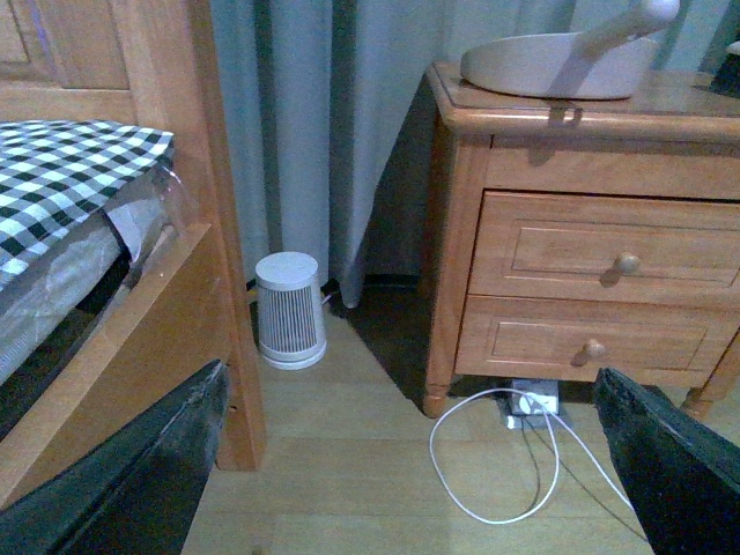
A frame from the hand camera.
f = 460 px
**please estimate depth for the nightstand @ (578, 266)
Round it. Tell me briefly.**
The range from the camera to the nightstand @ (578, 266) is 59 centimetres.

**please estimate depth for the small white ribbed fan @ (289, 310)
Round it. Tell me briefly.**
The range from the camera to the small white ribbed fan @ (289, 310) is 81 centimetres.

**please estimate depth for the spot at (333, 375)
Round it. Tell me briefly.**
The range from the camera to the spot at (333, 375) is 87 centimetres.

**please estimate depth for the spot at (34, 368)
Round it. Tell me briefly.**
The range from the camera to the spot at (34, 368) is 28 centimetres.

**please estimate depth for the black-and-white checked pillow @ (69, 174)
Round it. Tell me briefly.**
The range from the camera to the black-and-white checked pillow @ (69, 174) is 32 centimetres.

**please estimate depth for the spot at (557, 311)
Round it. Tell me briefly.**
The range from the camera to the spot at (557, 311) is 63 centimetres.

